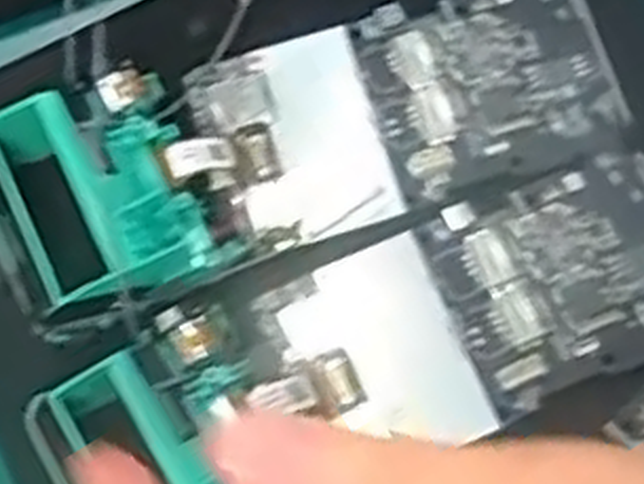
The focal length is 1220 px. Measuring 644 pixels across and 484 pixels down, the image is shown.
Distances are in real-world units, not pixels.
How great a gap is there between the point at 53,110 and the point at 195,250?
58mm

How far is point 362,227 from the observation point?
0.382 metres

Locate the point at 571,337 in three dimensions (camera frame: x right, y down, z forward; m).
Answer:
(0.076, 0.029, 0.366)

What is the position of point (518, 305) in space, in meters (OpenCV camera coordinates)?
(0.060, 0.019, 0.371)

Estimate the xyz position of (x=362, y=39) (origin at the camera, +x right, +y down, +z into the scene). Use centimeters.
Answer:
(1.3, -6.6, 39.9)

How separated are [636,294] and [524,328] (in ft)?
0.119

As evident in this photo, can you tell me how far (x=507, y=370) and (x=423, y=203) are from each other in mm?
59

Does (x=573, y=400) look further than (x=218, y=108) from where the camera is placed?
No

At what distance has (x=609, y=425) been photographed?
35.8cm

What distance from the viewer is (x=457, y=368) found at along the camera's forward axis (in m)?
0.368

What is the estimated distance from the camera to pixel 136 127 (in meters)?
0.376

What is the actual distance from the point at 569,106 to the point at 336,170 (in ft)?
0.253

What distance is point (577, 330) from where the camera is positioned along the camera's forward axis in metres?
0.366

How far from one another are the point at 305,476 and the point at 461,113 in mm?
218

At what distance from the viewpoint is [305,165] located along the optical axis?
1.278 feet

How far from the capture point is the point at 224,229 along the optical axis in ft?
1.257

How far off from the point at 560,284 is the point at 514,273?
15 millimetres

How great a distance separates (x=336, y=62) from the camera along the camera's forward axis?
1.305 feet

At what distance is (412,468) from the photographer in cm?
19.3
